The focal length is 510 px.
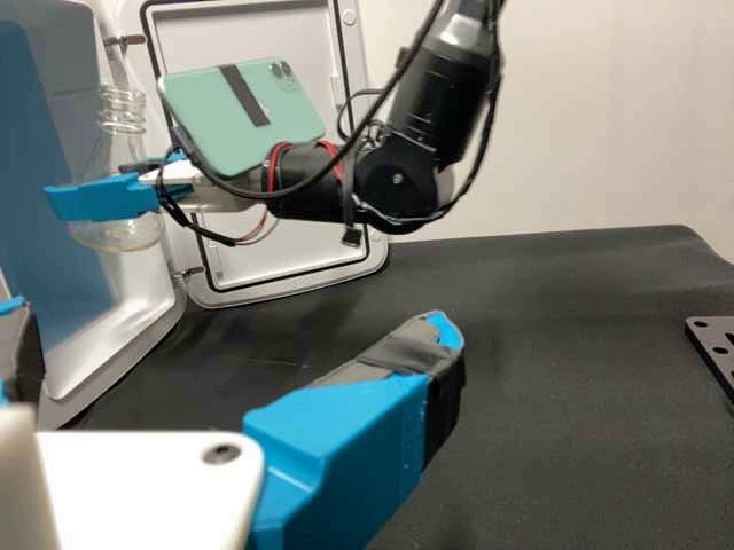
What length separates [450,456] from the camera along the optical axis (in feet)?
1.127

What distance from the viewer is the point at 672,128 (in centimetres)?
65.6

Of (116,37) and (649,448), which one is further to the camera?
(116,37)

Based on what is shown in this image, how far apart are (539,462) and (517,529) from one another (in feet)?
0.184

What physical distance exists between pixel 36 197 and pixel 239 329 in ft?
0.807

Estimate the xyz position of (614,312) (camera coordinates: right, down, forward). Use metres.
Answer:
(0.240, 0.034, 0.497)

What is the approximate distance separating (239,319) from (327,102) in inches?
10.84

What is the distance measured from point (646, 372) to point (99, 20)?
0.592 metres

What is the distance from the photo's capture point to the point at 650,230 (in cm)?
69.3

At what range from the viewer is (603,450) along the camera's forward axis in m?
0.332

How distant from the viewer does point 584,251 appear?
655 mm

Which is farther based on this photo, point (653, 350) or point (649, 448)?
point (653, 350)

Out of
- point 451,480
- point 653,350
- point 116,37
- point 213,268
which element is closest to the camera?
point 451,480

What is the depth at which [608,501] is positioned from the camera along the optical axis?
0.969 feet

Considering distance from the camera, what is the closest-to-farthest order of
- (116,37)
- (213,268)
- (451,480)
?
(451,480) → (116,37) → (213,268)

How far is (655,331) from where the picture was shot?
457mm

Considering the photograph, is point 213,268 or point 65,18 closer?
point 65,18

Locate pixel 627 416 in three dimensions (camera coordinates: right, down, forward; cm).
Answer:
(18.2, 9.7, 35.9)

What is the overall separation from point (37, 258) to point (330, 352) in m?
0.326

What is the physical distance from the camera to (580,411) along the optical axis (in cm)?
36.9

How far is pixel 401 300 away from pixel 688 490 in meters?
0.340

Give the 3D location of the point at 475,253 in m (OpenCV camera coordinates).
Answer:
(0.151, -0.032, 0.698)

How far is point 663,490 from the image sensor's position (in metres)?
0.297
